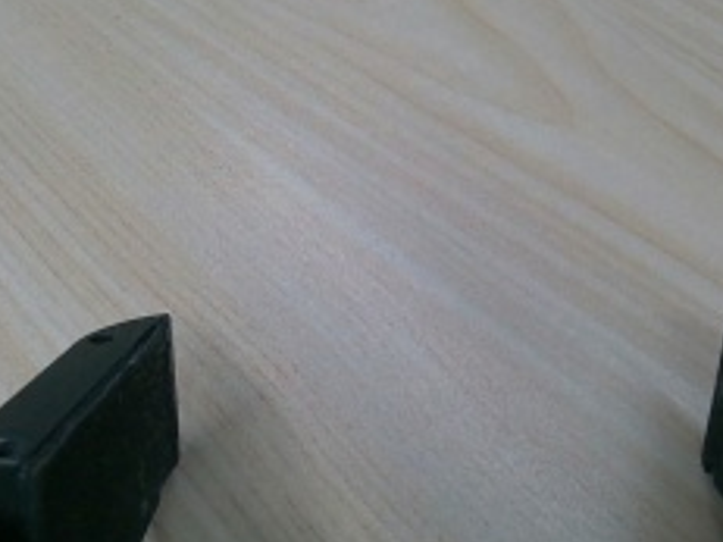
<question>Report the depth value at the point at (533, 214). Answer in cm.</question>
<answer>That's 13 centimeters.</answer>
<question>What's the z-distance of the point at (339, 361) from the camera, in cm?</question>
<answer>It's about 11 centimeters away.</answer>
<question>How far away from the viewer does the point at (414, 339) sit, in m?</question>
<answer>Close to 0.11 meters.</answer>
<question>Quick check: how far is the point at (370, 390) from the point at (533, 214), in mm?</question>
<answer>Best guess: 46 millimeters.</answer>
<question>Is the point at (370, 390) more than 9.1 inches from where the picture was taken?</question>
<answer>Nope.</answer>
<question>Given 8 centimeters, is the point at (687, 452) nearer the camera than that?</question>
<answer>Nope.</answer>
